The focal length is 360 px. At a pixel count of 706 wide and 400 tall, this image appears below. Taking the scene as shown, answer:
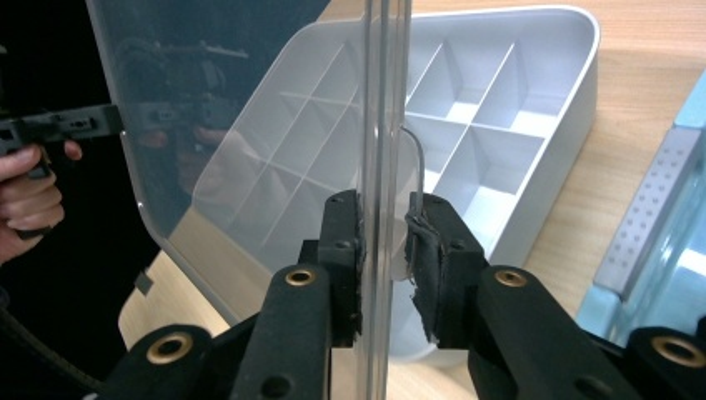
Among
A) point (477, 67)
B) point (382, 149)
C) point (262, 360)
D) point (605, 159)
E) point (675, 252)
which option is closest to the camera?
point (262, 360)

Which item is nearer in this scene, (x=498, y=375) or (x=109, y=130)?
(x=498, y=375)

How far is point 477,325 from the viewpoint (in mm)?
72

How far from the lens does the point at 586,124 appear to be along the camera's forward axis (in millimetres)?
240

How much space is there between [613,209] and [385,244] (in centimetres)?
21.1

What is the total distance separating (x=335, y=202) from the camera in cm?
9.6

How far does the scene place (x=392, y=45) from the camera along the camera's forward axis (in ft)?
0.23

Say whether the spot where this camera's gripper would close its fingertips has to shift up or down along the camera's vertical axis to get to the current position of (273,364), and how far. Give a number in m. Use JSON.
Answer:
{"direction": "down", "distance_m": 0.016}

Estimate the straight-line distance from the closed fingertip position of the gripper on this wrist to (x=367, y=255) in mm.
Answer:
27

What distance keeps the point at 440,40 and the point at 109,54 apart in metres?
0.26

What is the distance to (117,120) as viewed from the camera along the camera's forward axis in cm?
31.5

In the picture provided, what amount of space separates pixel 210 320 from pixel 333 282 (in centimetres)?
37.2

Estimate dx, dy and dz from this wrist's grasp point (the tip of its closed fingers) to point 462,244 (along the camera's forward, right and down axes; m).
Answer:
(-0.035, 0.015, 0.003)

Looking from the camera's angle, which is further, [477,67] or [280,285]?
[477,67]

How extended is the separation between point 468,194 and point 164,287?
1.354ft

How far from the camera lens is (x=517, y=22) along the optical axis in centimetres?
24.5

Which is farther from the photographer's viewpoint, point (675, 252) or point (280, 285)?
point (675, 252)

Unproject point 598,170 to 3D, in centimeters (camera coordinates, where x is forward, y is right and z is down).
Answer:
(24.3, 16.7, -1.9)

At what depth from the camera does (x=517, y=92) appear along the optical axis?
0.919ft

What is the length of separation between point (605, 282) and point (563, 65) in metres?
0.17

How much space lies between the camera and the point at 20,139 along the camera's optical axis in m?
0.29

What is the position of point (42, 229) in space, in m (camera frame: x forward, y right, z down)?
(0.334, -0.289, 0.028)

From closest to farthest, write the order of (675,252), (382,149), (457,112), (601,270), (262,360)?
1. (262,360)
2. (382,149)
3. (601,270)
4. (675,252)
5. (457,112)

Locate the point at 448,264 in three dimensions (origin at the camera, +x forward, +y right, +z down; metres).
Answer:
(0.074, 0.020, 0.013)

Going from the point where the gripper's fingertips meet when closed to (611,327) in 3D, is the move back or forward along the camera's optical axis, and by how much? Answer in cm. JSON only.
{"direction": "forward", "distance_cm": 3.0}

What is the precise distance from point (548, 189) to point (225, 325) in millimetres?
328

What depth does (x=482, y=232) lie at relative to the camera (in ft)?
0.88
